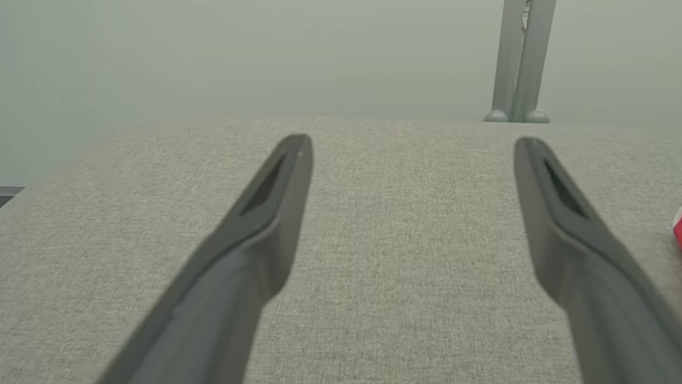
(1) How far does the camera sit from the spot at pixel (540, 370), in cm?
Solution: Relative to the camera, the spot at pixel (540, 370) sits at a depth of 23.6 centimetres.
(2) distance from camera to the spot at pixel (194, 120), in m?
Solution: The spot at pixel (194, 120) has a depth from the camera of 0.503 metres.
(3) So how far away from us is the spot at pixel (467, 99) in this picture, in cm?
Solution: The distance between the lens and the spot at pixel (467, 99) is 76.5 centimetres.
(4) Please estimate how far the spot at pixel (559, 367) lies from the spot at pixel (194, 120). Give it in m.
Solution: The estimated distance from the spot at pixel (194, 120) to the spot at pixel (559, 367) is 0.398 metres.
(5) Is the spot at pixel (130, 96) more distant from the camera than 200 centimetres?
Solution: No
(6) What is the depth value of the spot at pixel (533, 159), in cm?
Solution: Seen from the camera, the spot at pixel (533, 159) lies at a depth of 9.4 centimetres.
